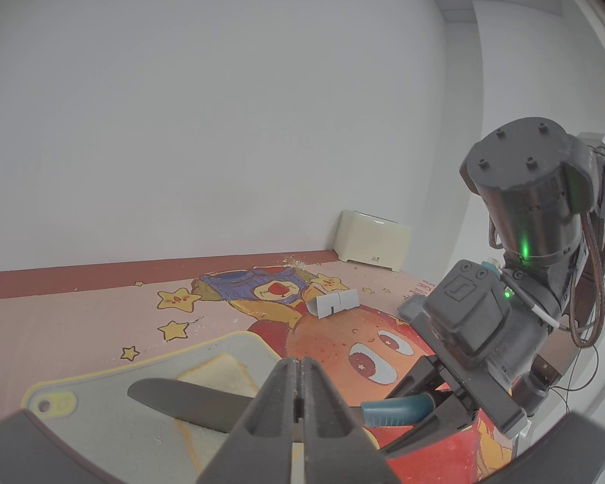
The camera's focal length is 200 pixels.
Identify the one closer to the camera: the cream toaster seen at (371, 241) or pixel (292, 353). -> The closer one is pixel (292, 353).
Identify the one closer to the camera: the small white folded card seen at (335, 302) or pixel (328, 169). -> The closer one is the small white folded card seen at (335, 302).
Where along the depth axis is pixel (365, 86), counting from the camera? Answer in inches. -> About 23.8 inches from the camera.
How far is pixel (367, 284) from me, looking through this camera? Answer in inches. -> Depth: 19.3 inches.
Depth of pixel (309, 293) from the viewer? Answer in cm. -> Its depth is about 37.6 centimeters.
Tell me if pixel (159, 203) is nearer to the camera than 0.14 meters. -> No
